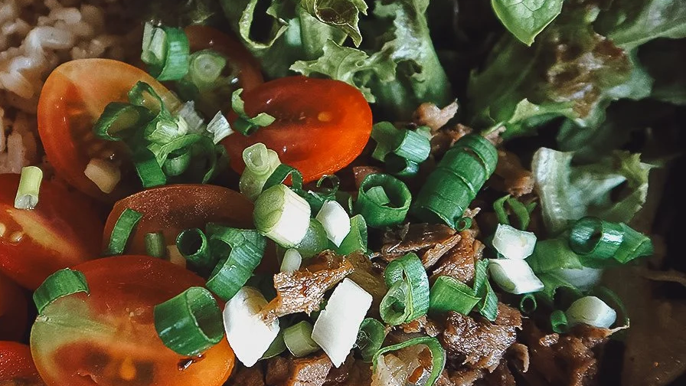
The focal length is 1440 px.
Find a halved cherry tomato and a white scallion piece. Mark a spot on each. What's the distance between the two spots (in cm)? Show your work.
Halved cherry tomato: pixel (123, 344), depth ≈ 27.4 cm
White scallion piece: pixel (341, 319), depth ≈ 27.5 cm
Difference across the image ≈ 4.2 cm
Depth difference = 27.5 - 27.4 = 0.1 cm
Distance = √(difference across the image² + depth difference²) = √(4.2² + 0.1²) = 4.2 cm
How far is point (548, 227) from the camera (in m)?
0.313
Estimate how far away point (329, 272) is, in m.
0.276
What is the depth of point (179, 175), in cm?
30.4
